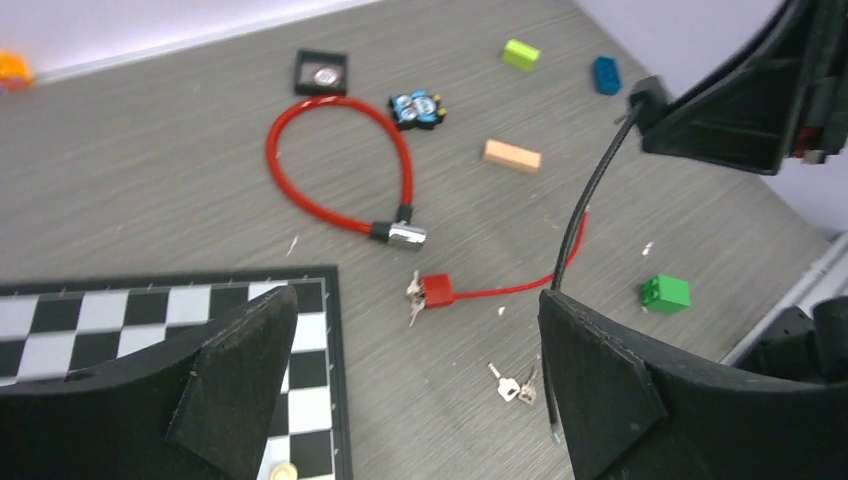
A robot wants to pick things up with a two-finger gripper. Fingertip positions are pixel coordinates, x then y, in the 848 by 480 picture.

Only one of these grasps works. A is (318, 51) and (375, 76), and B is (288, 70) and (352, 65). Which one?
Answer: B

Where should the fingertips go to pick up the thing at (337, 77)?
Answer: [[287, 74], [354, 80]]

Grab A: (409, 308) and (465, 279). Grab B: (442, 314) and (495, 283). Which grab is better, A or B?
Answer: A

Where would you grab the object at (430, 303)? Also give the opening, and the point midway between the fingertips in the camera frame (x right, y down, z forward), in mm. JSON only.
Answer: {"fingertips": [[436, 271], [447, 316]], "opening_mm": 53, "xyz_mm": [20, 57, 475]}

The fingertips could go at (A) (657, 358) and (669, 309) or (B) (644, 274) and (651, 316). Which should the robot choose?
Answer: B

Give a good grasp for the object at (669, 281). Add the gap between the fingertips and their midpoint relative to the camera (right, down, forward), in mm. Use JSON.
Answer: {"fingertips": [[645, 317], [657, 273]], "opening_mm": 69, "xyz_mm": [278, 65, 524]}

